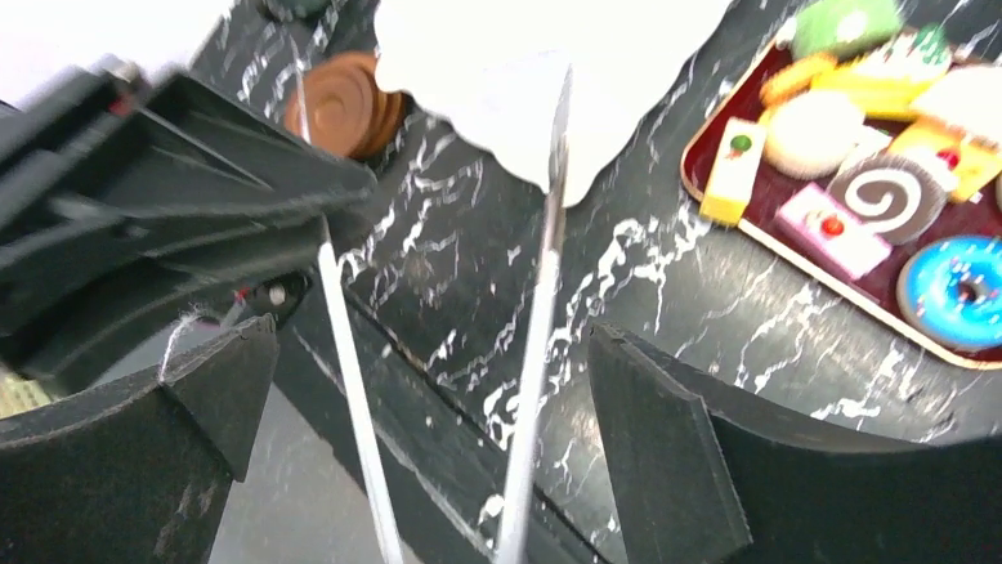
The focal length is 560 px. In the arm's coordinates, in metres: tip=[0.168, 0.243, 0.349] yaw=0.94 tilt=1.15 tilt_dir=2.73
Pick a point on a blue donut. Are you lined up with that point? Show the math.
Blue donut: pixel (956, 287)
Spot straight below the gripper: (624, 369)
Error right in the image ≈ 0.207 m
Error up in the image ≈ 0.044 m
Image right, in the arm's axes = (cos(yaw), sin(yaw)) = (cos(0.94), sin(0.94)) = (0.590, 0.808)
Image up, in the arm's axes = (-sin(yaw), cos(yaw)) = (-0.808, 0.590)
Move = error right × image right + error up × image up = 0.207 × (0.590, 0.808) + 0.044 × (-0.808, 0.590) = (0.087, 0.193) m
Goal = tip + move = (0.168, 0.243) + (0.087, 0.193) = (0.255, 0.436) m
Length of the move = √(0.087² + 0.193²) = 0.212 m
Lined up (within 0.02 m)? 0.212 ≥ 0.02, so no
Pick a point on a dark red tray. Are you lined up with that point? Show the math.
Dark red tray: pixel (698, 166)
Spot straight below the gripper: (624, 369)
Error right in the image ≈ 0.070 m
Error up in the image ≈ 0.154 m
Image right, in the arm's axes = (cos(yaw), sin(yaw)) = (cos(0.94), sin(0.94)) = (0.590, 0.808)
Image up, in the arm's axes = (-sin(yaw), cos(yaw)) = (-0.808, 0.590)
Move = error right × image right + error up × image up = 0.070 × (0.590, 0.808) + 0.154 × (-0.808, 0.590) = (-0.083, 0.147) m
Goal = tip + move = (0.168, 0.243) + (-0.083, 0.147) = (0.085, 0.390) m
Length of the move = √((-0.083)² + 0.147²) = 0.169 m
Lined up (within 0.02 m)? 0.169 ≥ 0.02, so no
